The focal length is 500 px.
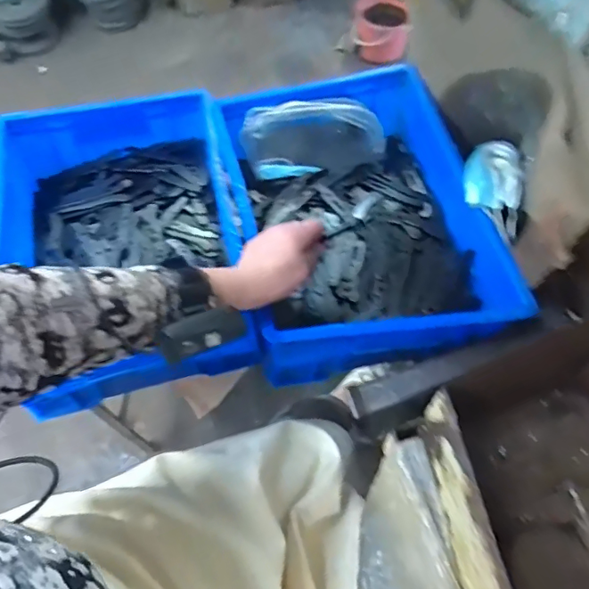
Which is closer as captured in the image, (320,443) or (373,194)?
(320,443)

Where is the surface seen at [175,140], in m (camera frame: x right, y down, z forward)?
(-0.185, -0.241, 0.788)

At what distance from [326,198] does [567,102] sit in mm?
351

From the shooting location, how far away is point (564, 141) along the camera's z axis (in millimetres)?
444

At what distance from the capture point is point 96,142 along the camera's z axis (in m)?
0.75

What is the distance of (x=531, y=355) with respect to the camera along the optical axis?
550 mm

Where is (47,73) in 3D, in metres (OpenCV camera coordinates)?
(-0.907, -0.812, 1.851)

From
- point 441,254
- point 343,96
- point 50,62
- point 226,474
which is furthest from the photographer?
point 50,62

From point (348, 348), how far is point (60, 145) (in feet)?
1.70

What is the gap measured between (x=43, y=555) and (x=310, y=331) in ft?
1.12

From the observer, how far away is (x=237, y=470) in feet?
1.70

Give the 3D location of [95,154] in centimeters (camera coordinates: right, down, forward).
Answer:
(-30.2, -21.3, 76.5)

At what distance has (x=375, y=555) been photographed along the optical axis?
0.55m

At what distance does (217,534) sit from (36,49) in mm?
2095

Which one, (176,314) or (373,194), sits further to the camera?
(373,194)

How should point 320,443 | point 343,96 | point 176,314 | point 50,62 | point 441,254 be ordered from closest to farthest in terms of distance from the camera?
point 176,314 → point 320,443 → point 441,254 → point 343,96 → point 50,62

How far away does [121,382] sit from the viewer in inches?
23.83

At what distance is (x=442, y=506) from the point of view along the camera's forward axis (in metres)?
0.48

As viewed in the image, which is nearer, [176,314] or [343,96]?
[176,314]

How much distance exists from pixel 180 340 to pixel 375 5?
75.70 inches

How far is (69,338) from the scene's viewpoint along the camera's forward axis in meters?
0.35

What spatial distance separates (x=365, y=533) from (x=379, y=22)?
1949 mm

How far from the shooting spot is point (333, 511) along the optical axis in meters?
0.60
